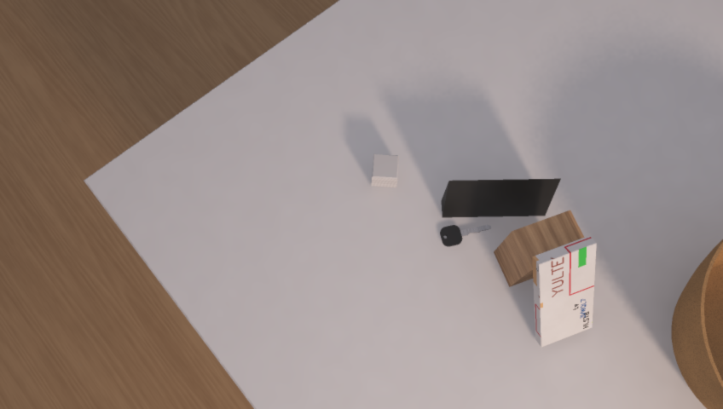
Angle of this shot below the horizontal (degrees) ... 71 deg
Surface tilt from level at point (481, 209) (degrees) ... 72 deg
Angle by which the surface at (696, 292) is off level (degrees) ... 80 deg
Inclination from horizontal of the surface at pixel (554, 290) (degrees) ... 54 deg
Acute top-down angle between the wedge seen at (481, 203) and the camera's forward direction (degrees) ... 90 deg
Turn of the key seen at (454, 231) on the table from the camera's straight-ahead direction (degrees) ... 78 deg
